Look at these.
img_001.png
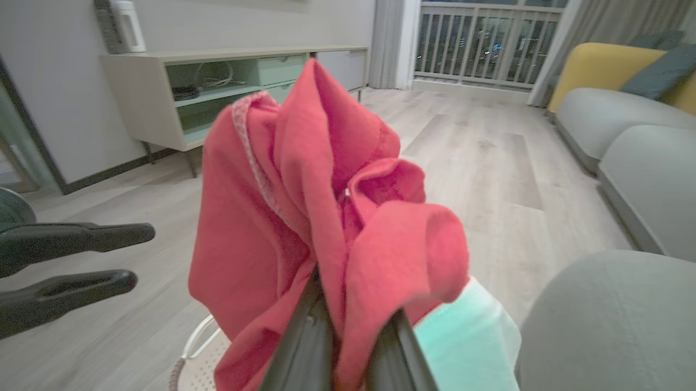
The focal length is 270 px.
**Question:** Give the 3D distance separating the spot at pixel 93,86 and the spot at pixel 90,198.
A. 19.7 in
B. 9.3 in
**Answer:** A.

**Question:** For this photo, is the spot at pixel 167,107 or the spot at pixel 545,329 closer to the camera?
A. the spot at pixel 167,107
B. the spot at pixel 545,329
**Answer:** B.

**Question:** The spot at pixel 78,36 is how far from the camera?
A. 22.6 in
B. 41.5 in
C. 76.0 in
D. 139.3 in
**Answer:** B.

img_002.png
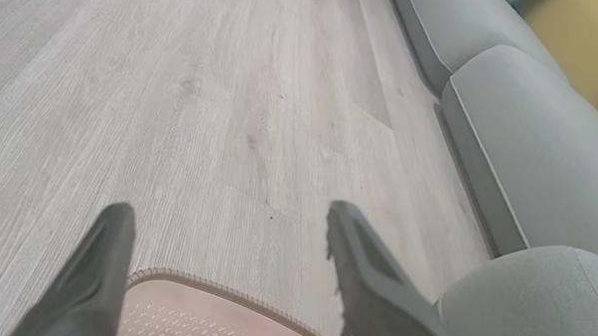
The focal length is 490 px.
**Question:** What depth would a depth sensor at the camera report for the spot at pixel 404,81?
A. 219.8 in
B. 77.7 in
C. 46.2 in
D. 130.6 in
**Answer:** B.

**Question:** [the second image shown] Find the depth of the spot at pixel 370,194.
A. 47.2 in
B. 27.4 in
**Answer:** A.

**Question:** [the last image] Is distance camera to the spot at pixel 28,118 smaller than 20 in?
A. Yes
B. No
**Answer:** B.

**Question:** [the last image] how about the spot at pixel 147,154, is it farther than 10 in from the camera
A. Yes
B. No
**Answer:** A.

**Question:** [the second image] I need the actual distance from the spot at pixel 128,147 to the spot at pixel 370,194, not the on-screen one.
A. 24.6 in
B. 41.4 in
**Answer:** A.

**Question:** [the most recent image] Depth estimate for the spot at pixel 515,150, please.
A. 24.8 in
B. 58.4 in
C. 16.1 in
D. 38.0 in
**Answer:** B.

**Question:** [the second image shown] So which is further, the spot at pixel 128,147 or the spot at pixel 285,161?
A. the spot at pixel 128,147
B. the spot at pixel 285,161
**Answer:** B.

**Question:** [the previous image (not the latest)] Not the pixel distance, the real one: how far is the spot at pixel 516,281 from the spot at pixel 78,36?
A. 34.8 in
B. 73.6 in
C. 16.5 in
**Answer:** B.

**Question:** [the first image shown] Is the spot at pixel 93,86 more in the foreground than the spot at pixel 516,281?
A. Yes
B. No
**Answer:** B.

